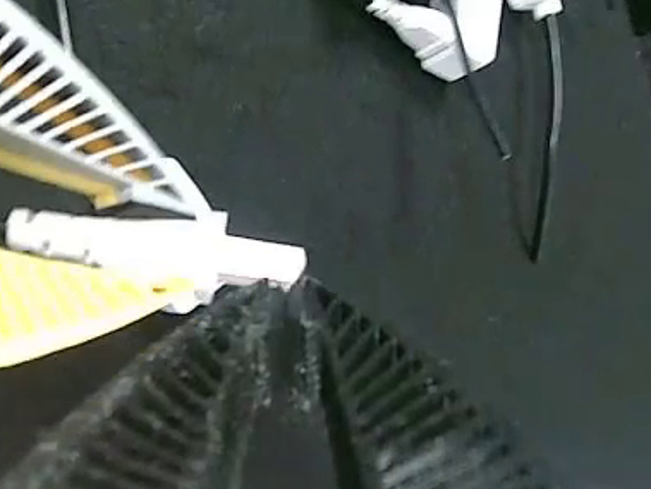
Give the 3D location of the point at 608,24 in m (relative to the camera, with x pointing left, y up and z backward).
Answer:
(-0.157, 0.122, -0.424)

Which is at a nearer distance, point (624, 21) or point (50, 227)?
point (50, 227)

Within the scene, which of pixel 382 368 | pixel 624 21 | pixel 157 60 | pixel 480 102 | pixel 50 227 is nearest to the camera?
pixel 382 368

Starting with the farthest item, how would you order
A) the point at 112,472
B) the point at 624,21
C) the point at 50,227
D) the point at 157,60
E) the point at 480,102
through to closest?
the point at 624,21
the point at 480,102
the point at 157,60
the point at 50,227
the point at 112,472

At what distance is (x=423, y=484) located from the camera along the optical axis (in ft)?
0.286

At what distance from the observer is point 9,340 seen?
119 millimetres

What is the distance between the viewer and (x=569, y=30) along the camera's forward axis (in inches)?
16.00

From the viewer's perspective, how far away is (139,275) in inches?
5.56

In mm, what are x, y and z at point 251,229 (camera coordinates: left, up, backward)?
(29, 6, -306)

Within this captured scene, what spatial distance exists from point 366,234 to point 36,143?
21.5cm

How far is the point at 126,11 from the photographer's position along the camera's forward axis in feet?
0.926

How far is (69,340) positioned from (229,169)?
0.181 meters

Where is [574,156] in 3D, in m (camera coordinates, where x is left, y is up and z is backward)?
(-0.130, 0.046, -0.404)

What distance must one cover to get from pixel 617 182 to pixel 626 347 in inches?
3.49

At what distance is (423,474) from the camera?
0.089m

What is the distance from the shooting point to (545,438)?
1.257 feet

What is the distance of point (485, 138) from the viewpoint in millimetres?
371

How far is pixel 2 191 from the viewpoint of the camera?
259 mm

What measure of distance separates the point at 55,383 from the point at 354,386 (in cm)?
18.8

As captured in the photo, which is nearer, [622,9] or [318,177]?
[318,177]

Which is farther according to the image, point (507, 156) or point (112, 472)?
point (507, 156)

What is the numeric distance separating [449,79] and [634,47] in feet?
0.484

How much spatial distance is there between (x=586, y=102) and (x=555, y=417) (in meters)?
0.165
